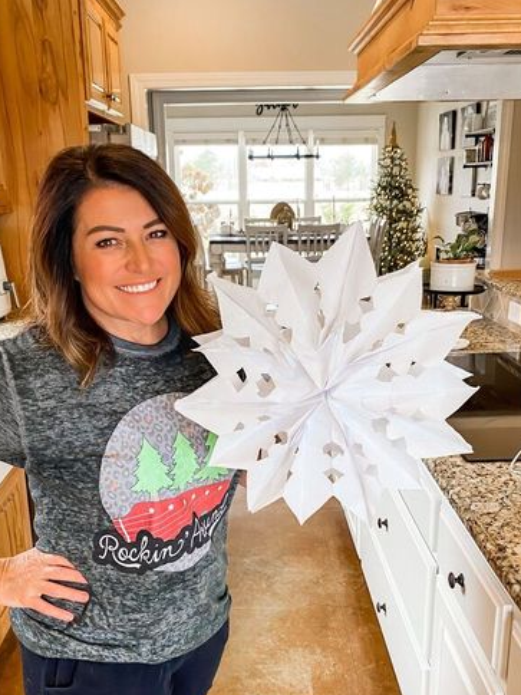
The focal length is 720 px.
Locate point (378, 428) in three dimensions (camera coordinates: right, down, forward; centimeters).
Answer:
(13, 9, 80)

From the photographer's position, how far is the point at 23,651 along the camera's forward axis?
1190mm

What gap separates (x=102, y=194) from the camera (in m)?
1.07

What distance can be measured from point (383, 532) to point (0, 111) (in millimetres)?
2296

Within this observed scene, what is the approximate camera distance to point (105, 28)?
350cm

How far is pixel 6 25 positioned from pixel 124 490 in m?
2.58

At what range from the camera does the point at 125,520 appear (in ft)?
3.55

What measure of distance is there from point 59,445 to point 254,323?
44 centimetres

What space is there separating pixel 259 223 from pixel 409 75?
5.88 metres

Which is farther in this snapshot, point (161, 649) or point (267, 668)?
point (267, 668)

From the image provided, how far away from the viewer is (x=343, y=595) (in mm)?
2596

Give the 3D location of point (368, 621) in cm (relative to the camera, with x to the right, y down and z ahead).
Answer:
(37, 94, 244)

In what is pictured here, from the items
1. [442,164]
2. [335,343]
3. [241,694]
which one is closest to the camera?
[335,343]

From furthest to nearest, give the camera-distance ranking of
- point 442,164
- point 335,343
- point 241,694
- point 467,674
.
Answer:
point 442,164
point 241,694
point 467,674
point 335,343

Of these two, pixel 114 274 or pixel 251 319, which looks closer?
pixel 251 319

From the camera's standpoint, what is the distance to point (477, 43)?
1.30m

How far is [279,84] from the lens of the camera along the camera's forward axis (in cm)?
405

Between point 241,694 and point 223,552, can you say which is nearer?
point 223,552

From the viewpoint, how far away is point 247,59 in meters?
3.97

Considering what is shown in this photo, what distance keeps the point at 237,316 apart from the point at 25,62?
2.68 m

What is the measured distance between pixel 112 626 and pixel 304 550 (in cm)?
188

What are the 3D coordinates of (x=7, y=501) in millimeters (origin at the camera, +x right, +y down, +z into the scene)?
(-808, 494, 2267)

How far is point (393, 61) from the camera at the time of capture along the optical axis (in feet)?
4.94
